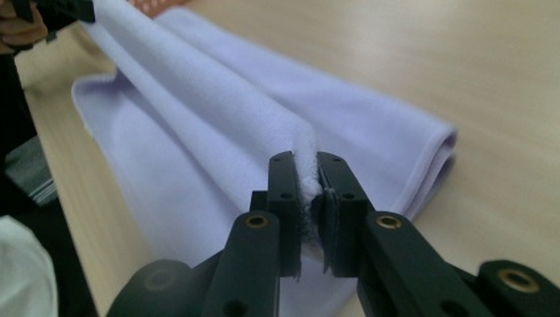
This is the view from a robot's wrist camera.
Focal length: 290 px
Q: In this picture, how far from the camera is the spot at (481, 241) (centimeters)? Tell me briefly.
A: 15.7 cm, roughly.
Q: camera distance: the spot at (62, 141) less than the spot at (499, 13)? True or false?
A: False.
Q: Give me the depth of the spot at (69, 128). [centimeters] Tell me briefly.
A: That's 32.4 cm.
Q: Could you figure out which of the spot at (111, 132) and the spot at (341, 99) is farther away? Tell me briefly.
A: The spot at (111, 132) is further away.
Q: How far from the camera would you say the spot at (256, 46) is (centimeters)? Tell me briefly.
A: I'd say 30.7 cm.
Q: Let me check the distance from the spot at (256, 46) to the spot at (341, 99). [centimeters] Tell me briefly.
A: My estimate is 13.0 cm.
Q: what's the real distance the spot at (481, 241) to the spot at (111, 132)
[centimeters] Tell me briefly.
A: I get 32.3 cm.
